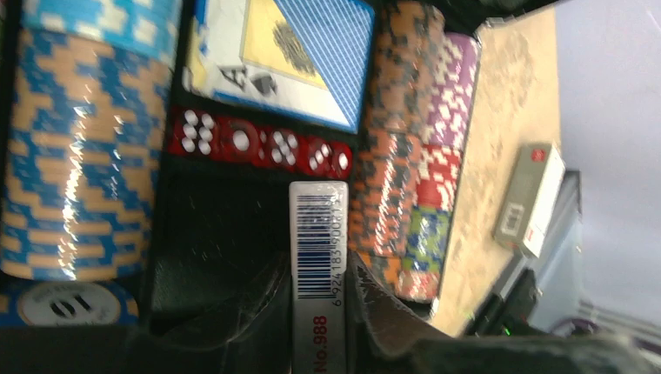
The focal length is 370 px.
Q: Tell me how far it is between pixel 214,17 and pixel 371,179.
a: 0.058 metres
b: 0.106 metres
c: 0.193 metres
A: b: 0.106 metres
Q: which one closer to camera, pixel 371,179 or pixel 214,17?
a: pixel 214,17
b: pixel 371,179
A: a: pixel 214,17
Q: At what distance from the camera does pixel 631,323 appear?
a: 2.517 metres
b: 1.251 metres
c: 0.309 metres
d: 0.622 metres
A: d: 0.622 metres
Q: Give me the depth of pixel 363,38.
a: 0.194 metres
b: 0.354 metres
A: a: 0.194 metres
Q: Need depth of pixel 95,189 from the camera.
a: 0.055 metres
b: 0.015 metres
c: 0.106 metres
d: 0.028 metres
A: c: 0.106 metres
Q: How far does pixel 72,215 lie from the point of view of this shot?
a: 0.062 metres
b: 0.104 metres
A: b: 0.104 metres
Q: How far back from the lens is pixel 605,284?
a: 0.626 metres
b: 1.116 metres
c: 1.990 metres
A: a: 0.626 metres
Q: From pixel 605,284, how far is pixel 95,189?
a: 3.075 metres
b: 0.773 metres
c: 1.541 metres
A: b: 0.773 metres
